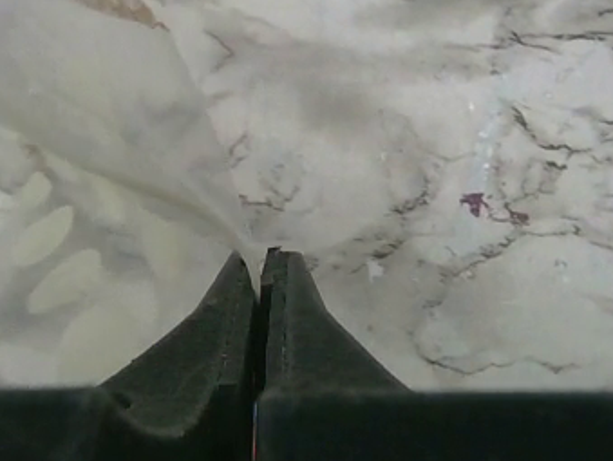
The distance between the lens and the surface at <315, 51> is 28.4 cm.
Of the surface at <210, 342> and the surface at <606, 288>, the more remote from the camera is the surface at <606, 288>.
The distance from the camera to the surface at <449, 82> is 26.7 cm.
